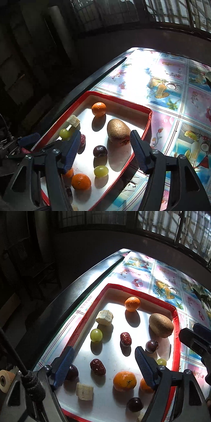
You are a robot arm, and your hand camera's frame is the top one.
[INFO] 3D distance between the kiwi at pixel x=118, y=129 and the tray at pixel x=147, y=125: 5.6 cm
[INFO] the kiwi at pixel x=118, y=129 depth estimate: 17.0 cm
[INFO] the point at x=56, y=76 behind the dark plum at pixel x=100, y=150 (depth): 142.0 cm
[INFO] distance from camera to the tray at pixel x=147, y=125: 17.3 cm
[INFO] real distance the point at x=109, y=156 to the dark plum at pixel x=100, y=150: 2.5 cm
